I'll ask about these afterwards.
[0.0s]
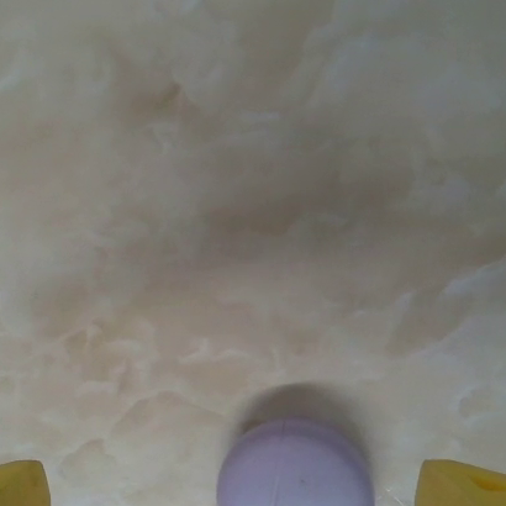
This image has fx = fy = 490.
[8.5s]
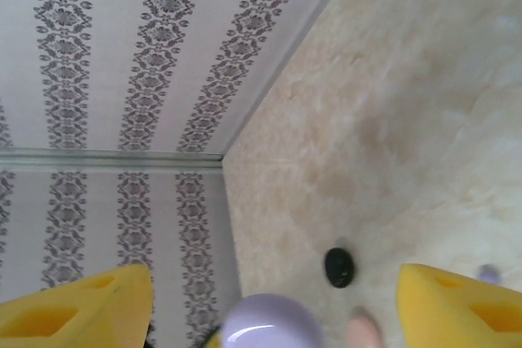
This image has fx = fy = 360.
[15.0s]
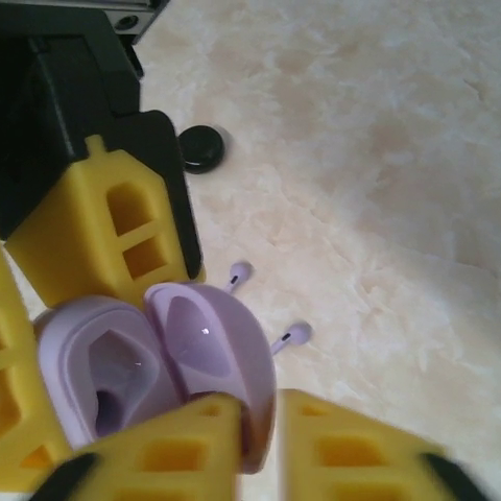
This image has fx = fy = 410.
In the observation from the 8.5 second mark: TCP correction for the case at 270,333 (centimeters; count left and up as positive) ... [0, -7]
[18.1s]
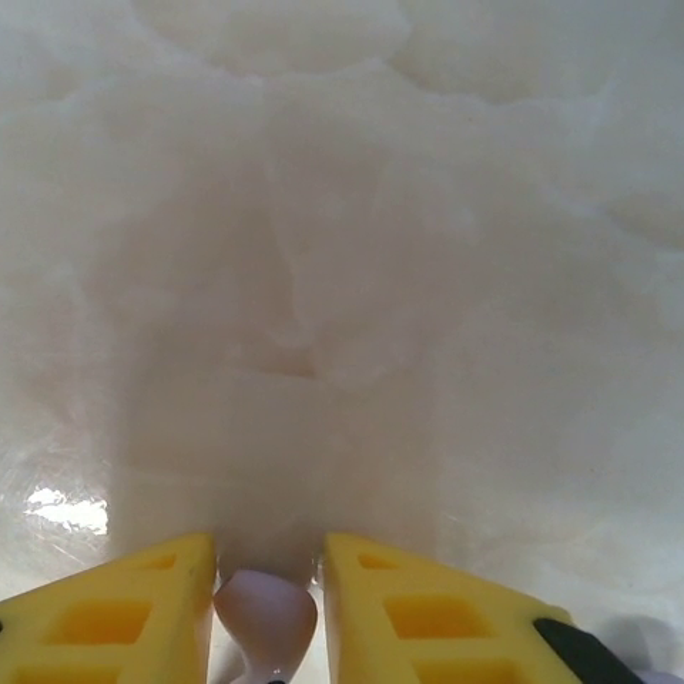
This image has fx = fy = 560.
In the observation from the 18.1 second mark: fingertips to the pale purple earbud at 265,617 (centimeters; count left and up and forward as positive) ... [0, 0, -1]
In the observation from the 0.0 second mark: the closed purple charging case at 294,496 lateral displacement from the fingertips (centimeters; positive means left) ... -2
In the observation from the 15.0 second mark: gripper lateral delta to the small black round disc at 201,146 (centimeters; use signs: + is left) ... 5
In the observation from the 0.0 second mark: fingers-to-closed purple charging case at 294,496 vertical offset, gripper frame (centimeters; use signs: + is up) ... -4
